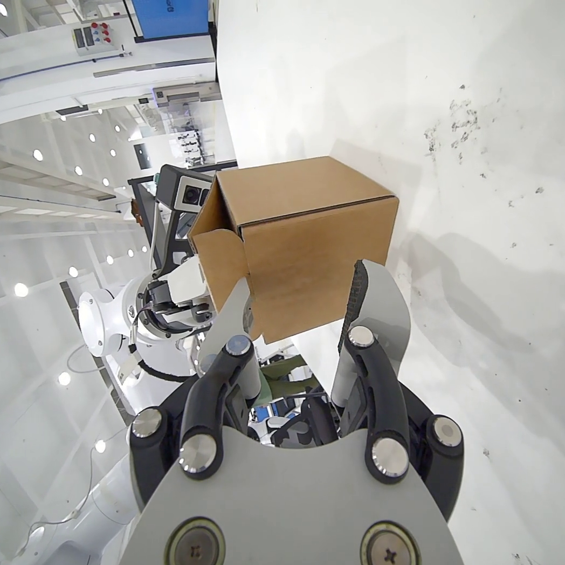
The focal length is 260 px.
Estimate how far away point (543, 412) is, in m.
0.08
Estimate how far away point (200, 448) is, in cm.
5.7
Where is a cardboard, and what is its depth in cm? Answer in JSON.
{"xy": [291, 228], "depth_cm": 11.1}
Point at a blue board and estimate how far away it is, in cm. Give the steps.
Pixel: (162, 18)
Edge pixels: (137, 19), (208, 19)
Size in pixels = 208 − 137 = 71 px
Actual size ≈ 72.1 cm
Distance from the camera = focal length × actual size / size in pixels = 260 × 72.1 / 71 = 264.0 cm
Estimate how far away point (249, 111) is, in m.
0.36
